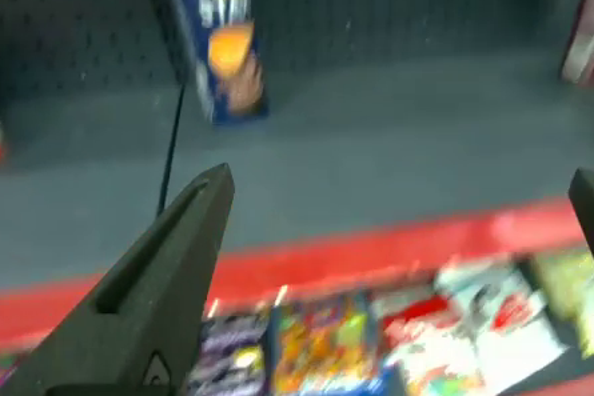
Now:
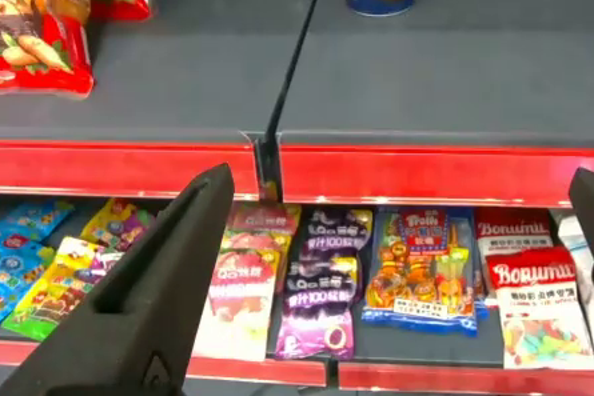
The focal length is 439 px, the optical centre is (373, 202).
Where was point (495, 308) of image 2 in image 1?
[398, 364]
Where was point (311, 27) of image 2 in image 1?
[178, 143]
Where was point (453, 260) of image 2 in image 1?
[351, 328]
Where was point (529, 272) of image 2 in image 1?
[422, 321]
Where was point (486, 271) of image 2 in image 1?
[383, 330]
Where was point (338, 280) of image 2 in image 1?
[242, 376]
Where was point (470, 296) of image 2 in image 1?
[373, 358]
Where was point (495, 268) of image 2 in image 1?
[391, 325]
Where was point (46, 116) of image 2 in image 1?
out of view
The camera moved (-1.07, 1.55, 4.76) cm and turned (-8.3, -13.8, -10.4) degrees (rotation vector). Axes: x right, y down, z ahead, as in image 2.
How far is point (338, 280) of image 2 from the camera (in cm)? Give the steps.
Same point in image 1: (242, 376)
Lens distortion: small
With the camera's turn undone = (242, 376) rotated by (8.3, 13.8, 10.4) degrees = (333, 285)
Shift in x = 333 − 338 = -5 px, too small to triangulate
Depth by eye ≈ 65.5 cm
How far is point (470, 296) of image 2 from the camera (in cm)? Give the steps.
Same point in image 1: (373, 358)
Lens distortion: small
With the camera's turn undone = (373, 358) rotated by (8.3, 13.8, 10.4) degrees = (456, 299)
Shift in x = 456 − 470 = -14 px
Pixels from centre = 456 − 373 = 83 px
Depth = (focal length × move right − pixels from centre × move ahead) ÷ shift = (439 × (-1.07) − 83 × 4.76) ÷ (-14) = (-469.73 − 395.08) ÷ (-14) = -864.81 ÷ (-14) = 61.8 cm
